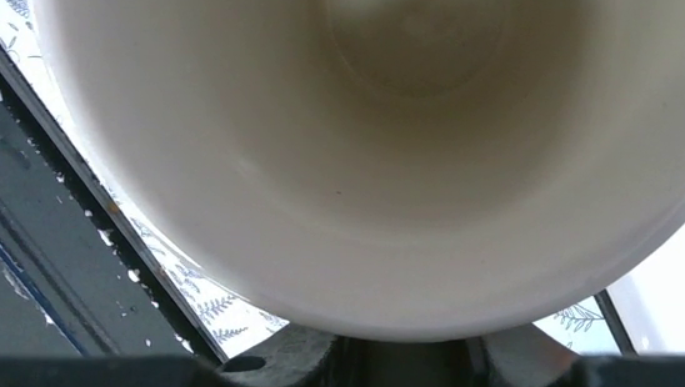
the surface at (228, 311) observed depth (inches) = 12
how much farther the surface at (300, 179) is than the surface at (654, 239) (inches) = 1
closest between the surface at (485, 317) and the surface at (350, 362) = surface at (485, 317)
